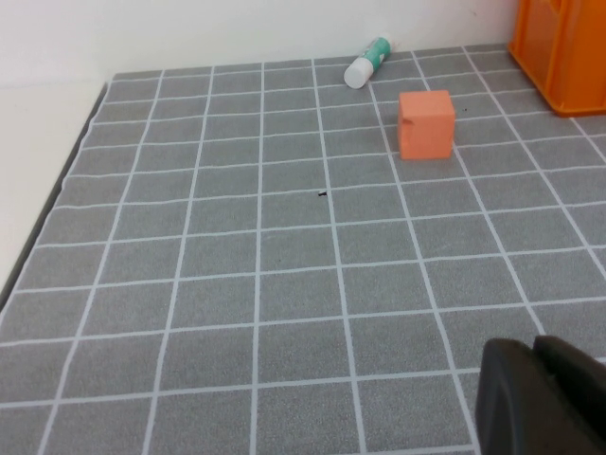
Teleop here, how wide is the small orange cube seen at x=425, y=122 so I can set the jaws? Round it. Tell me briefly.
Looks like 4 centimetres.
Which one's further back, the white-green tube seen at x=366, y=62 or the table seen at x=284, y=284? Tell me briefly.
The white-green tube is the farther one.
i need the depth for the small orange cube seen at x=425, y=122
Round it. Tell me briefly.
Roughly 41 centimetres from the viewpoint.
